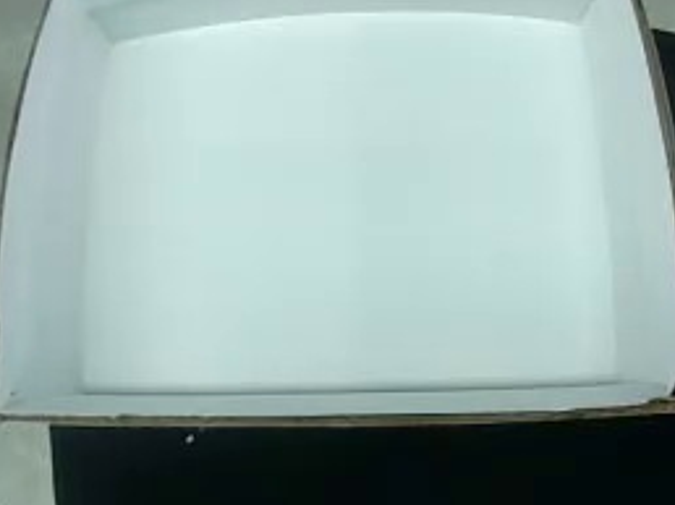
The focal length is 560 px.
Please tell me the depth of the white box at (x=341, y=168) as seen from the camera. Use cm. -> Maybe 37.0 cm.
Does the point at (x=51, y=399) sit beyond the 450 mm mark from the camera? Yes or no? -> No
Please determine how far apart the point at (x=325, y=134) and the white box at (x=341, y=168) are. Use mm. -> Approximately 28 mm.
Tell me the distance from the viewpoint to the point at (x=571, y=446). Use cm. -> About 32.2 cm.
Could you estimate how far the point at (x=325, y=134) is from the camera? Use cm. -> The point at (x=325, y=134) sits about 37.5 cm away.
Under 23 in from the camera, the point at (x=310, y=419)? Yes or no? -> Yes
